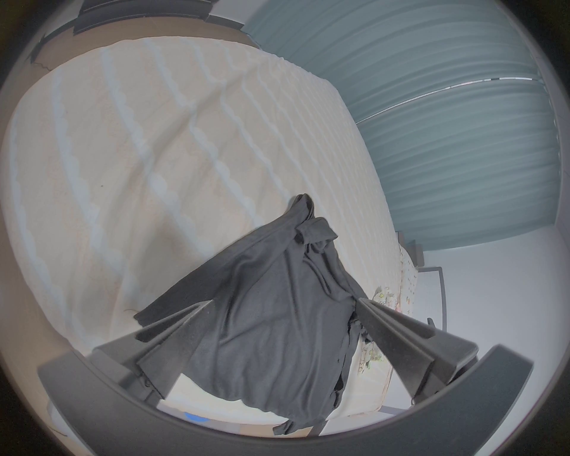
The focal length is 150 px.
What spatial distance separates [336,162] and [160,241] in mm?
483

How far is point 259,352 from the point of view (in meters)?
0.158

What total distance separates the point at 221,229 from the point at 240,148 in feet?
0.393

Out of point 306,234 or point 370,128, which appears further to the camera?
point 370,128

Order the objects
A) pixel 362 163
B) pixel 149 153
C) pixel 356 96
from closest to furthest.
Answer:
pixel 149 153 < pixel 362 163 < pixel 356 96

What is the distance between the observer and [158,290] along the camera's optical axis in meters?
0.106

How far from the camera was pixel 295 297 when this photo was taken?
0.706 feet

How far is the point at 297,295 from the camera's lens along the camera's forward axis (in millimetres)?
216

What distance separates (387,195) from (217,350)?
5.924 feet

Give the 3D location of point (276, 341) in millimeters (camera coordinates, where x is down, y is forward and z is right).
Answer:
(153, 179, -11)

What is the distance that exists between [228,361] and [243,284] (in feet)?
0.295

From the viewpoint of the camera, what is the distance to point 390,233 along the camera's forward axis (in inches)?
39.78

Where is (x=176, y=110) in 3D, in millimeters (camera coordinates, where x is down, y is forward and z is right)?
(-144, 135, -132)

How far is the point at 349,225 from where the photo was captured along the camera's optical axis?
423 mm

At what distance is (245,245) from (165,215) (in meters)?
0.091

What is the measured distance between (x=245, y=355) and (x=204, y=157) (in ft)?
0.783

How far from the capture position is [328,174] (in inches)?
15.13

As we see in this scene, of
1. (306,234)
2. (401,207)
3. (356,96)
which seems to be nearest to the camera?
(306,234)

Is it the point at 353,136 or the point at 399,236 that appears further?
the point at 399,236

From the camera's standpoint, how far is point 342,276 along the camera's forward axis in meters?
0.316

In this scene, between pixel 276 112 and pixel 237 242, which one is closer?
pixel 237 242

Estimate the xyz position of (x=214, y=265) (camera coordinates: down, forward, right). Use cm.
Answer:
(3.8, 14.4, -7.0)

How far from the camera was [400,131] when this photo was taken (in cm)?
100.4
